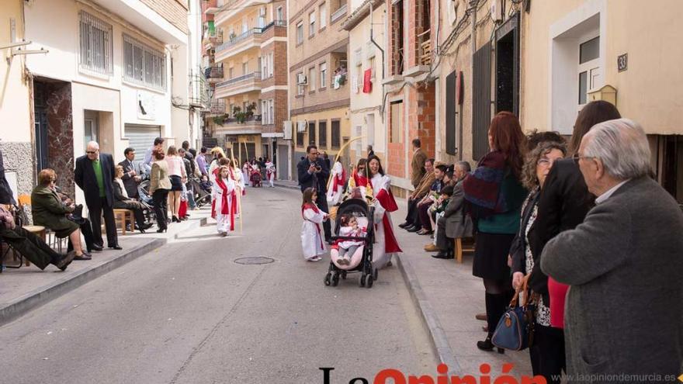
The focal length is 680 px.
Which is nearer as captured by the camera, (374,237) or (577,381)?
(577,381)

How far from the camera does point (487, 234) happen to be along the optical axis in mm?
5414

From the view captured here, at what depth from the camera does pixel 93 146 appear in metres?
11.1

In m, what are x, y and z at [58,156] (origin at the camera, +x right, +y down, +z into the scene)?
(-6.00, -0.76, 14.49)

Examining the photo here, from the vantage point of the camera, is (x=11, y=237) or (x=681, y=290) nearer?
(x=681, y=290)

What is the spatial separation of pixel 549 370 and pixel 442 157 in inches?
537

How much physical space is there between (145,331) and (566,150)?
439 cm

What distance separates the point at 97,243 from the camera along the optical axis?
11.3m

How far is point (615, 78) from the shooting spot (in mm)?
6293

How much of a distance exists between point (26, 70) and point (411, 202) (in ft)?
25.8

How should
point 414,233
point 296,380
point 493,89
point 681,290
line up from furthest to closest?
point 414,233, point 493,89, point 296,380, point 681,290

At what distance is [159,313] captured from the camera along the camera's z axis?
7523 millimetres

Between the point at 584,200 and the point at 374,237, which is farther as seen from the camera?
the point at 374,237

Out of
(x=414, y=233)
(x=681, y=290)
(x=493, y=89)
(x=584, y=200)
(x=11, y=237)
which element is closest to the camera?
(x=681, y=290)

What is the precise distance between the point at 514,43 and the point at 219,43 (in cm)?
5188

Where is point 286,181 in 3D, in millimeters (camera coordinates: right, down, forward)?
(-3439, -625, 42344)

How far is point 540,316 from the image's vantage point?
4.14m

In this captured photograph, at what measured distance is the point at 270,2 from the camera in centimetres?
4534

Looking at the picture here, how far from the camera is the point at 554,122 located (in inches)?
331

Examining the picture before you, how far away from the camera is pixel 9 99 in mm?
11797

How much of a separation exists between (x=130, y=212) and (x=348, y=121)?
18.0 metres

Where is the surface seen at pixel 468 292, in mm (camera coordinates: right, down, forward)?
(1510, 1201, 8133)

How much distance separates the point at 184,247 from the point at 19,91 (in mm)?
4024
